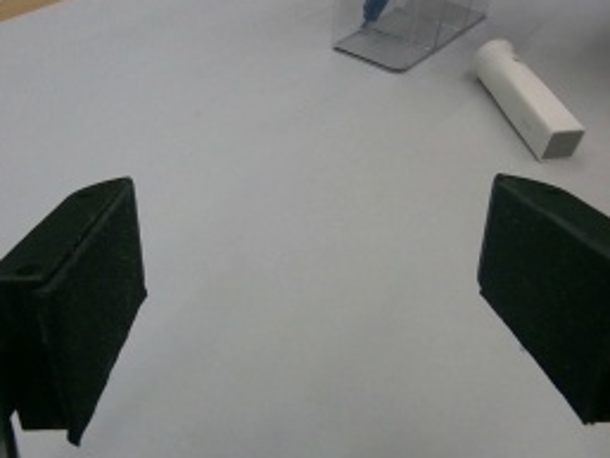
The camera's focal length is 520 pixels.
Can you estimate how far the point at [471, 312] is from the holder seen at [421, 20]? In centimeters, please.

20.1 centimeters.

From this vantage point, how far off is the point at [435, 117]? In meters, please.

0.308 meters.

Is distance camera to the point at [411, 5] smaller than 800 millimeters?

Yep.

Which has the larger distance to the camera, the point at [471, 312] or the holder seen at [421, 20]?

The holder seen at [421, 20].

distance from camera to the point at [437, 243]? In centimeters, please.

23.5 centimeters.

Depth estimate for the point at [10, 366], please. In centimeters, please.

7.2 centimeters.

